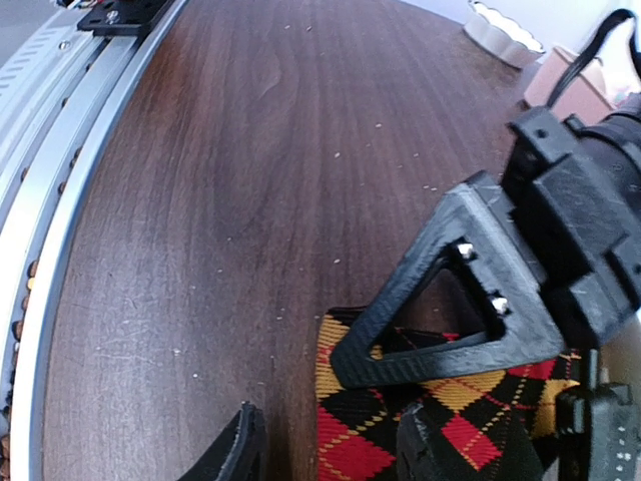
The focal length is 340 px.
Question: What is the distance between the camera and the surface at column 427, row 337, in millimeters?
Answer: 143

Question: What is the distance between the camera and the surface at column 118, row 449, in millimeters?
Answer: 92

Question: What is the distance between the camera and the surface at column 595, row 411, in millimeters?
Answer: 80

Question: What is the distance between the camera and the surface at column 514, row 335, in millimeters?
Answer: 89

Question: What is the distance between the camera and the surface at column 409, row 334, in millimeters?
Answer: 143

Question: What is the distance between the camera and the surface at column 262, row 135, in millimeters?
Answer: 188

